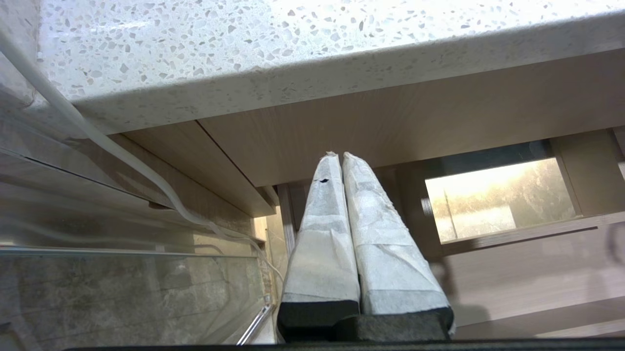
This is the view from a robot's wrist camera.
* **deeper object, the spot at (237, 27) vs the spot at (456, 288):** the spot at (456, 288)
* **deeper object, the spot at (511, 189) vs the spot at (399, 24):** the spot at (511, 189)
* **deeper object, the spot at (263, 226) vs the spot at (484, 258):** the spot at (263, 226)
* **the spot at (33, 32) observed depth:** 0.180 m
